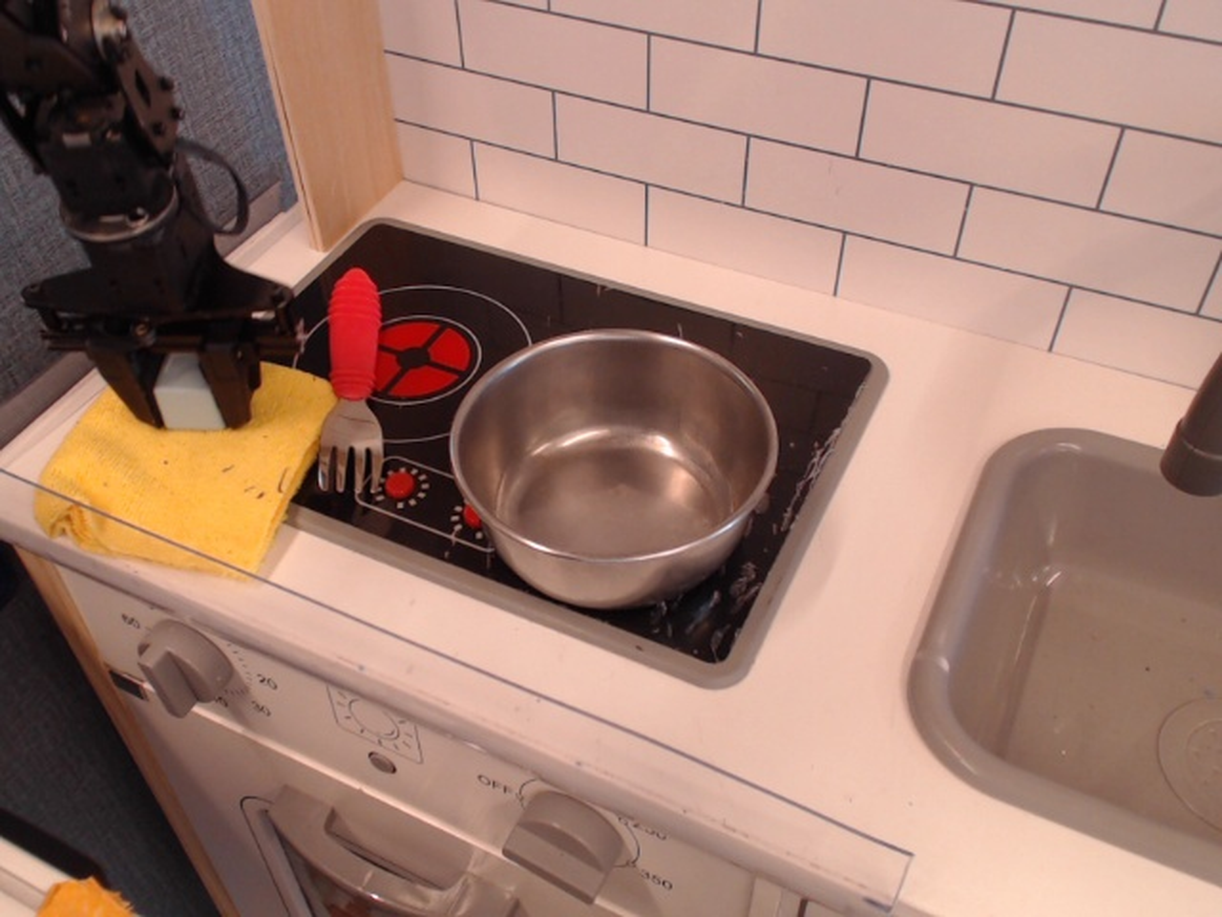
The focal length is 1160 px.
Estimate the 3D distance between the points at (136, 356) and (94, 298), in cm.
3.1
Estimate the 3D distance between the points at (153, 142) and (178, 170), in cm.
4.3
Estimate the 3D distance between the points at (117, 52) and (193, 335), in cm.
12.6
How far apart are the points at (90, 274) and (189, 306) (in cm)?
4.6
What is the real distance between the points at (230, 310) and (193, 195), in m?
0.047
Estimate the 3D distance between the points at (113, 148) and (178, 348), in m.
0.100
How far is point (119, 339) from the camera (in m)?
0.455
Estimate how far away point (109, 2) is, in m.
0.364
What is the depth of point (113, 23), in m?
0.359
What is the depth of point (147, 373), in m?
0.478
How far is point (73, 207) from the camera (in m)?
0.397
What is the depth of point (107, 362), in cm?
45.4
